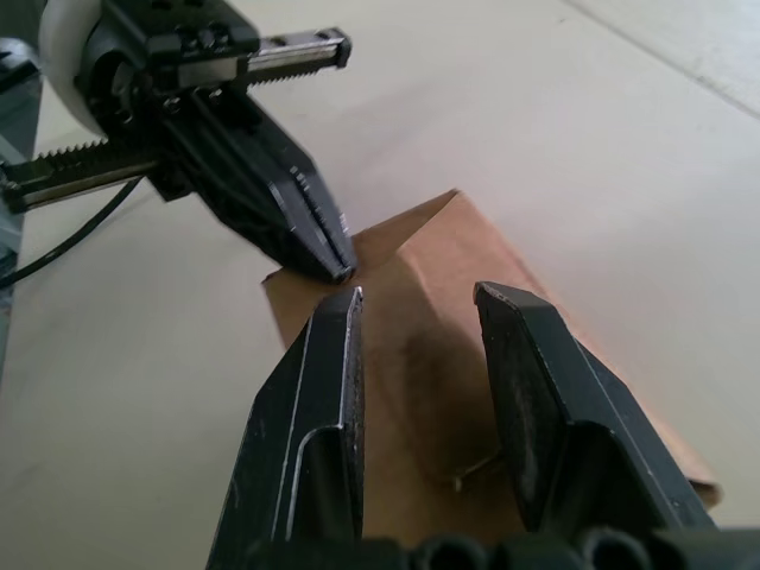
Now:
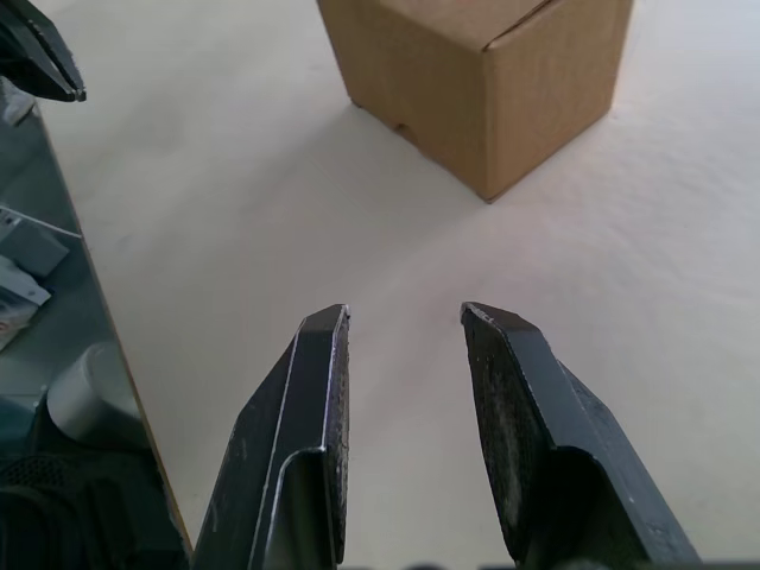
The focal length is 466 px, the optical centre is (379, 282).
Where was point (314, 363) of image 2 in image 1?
on the gripper
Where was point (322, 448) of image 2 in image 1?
on the gripper
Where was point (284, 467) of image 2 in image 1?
on the gripper
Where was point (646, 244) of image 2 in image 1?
out of view
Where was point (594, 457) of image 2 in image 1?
on the gripper
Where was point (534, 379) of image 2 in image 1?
on the gripper
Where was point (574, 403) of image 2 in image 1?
on the gripper
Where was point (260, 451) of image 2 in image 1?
on the gripper
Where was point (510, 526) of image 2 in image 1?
on the gripper
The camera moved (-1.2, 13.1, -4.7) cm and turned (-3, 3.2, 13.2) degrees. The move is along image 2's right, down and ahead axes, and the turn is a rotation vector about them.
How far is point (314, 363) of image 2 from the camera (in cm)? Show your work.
Match in image 1: it moves with the camera, so can't triangulate
Depth ~ 7.2 cm
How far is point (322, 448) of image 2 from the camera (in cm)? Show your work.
Match in image 1: it moves with the camera, so can't triangulate
Depth ~ 6.0 cm
